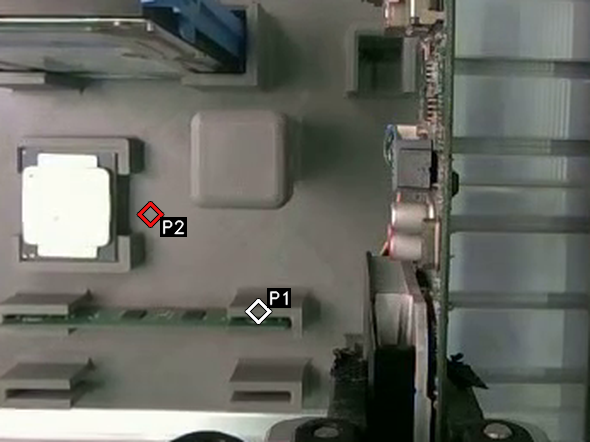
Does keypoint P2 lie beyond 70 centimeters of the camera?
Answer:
no
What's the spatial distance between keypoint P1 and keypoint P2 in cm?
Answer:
7.5 centimeters
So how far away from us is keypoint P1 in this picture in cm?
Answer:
Approximately 32.5 centimeters.
